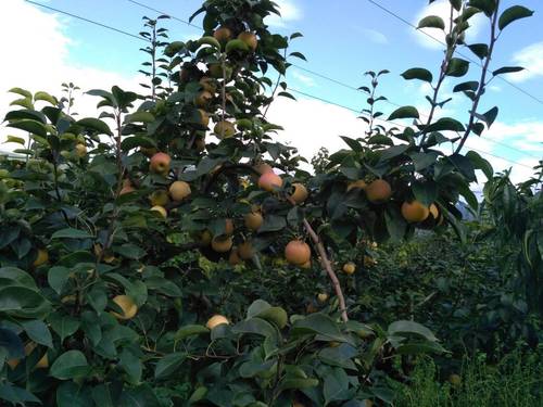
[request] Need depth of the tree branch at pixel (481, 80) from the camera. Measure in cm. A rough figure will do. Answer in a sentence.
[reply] From the viewpoint of this photo, the tree branch at pixel (481, 80) is 251cm away.
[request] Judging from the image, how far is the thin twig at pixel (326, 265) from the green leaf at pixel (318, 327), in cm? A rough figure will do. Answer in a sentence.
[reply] The actual distance between the thin twig at pixel (326, 265) and the green leaf at pixel (318, 327) is close to 71cm.
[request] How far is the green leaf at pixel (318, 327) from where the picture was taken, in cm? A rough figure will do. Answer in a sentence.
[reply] From the viewpoint of this photo, the green leaf at pixel (318, 327) is 199cm away.
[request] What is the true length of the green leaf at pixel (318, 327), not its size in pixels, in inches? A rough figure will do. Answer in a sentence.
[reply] Lengthwise, the green leaf at pixel (318, 327) comes in at around 5in.
